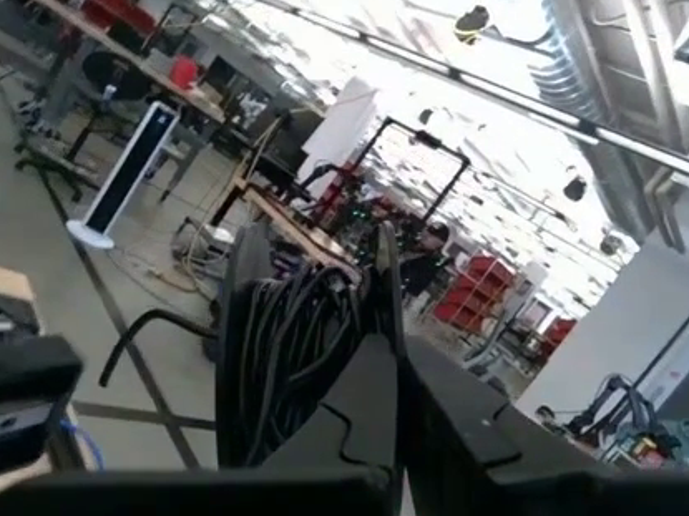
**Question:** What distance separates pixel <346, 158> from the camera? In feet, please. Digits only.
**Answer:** 12.6

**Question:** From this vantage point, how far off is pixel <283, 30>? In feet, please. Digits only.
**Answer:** 16.1

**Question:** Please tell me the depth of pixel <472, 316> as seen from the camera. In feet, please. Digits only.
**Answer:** 15.5

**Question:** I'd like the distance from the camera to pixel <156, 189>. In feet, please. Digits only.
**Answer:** 15.1

